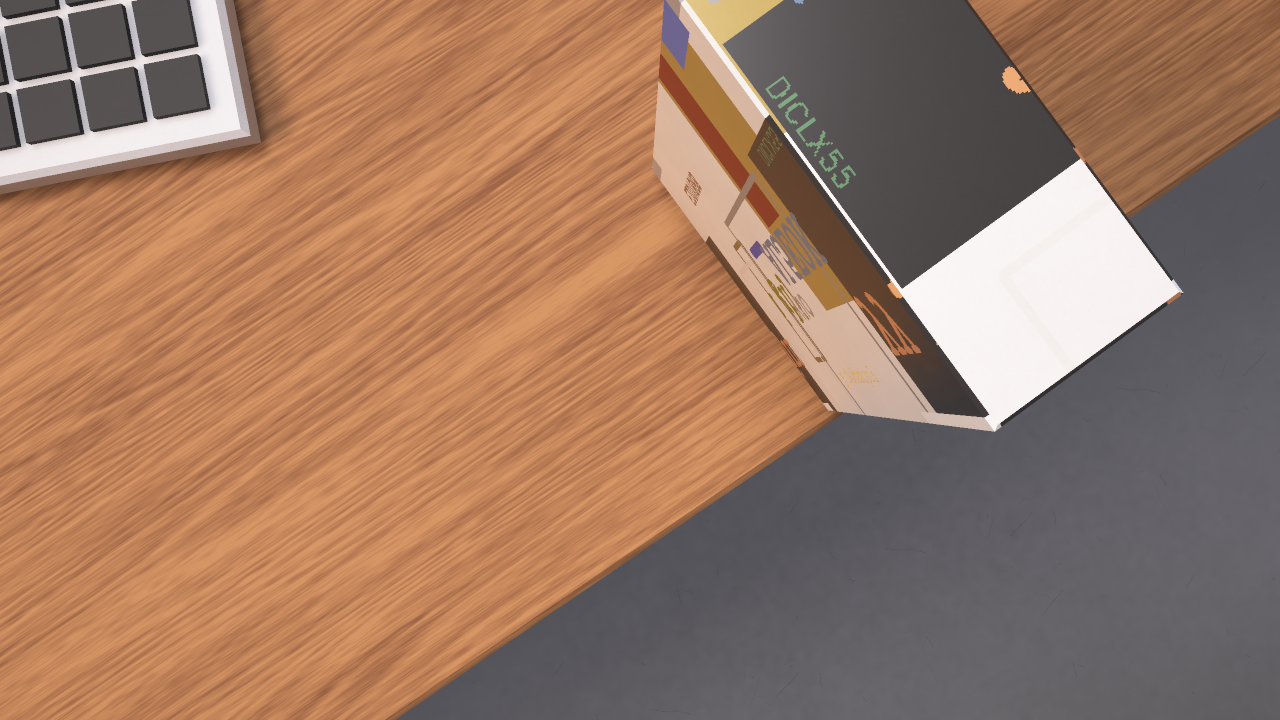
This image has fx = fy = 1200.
Q: distance from camera to the box at pixel (896, 203)? Give it in centimetres. Number only.
A: 20
Q: How far does the point at (587, 215) sit from the box at pixel (896, 203)? Give it in centimetres. Number only.
A: 18
Q: Can you tell if the point at (587, 215) is closer to the camera than the point at (912, 81)?
A: No.
Q: distance from camera to the point at (1016, 514)? Give it in centimetres. Number only.
A: 118
Q: How much farther off is the point at (591, 63) than the point at (780, 22)? Give it in centimetres. Number only.
A: 17
Q: Tell me how far into the scene the point at (682, 71) sits, measured from the camera. Give it in centimetres. Number only.
A: 23
Q: Tell me how far into the scene the point at (866, 509) sits, measured from the camera. Give it in centimetres. Number only.
A: 118
